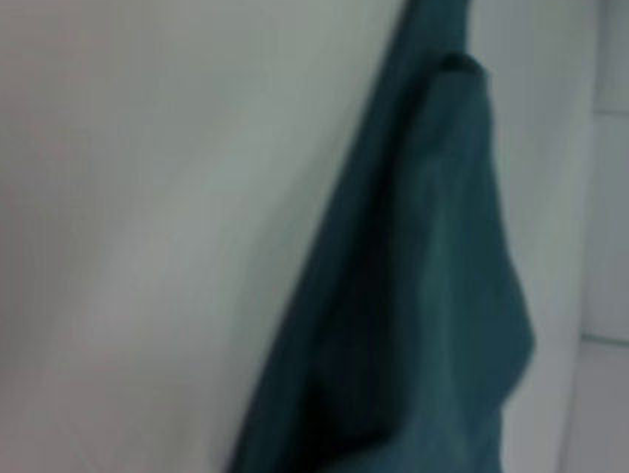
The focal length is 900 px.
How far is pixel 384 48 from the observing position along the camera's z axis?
279 millimetres

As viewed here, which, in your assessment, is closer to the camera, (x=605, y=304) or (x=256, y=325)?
(x=256, y=325)

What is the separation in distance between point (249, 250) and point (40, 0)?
0.086 m

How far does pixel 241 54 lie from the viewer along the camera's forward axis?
18.8 centimetres

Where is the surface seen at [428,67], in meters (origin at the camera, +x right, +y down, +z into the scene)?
(0.039, -0.058, 0.306)

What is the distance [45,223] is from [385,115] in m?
0.152

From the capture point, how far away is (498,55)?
46.4 centimetres

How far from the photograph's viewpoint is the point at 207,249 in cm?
18.4

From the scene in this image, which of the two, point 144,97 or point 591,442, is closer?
point 144,97

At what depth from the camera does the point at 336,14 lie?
0.236 m

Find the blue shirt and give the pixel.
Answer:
(418, 316)

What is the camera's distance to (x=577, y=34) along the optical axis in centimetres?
80.0

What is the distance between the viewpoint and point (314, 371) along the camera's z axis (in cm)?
24.4

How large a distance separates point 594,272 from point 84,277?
1.128 meters

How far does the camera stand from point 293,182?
223 mm

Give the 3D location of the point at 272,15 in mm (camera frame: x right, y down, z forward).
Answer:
(-9, -49, 200)

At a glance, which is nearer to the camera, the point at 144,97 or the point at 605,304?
the point at 144,97

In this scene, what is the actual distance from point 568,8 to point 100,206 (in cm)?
64.7
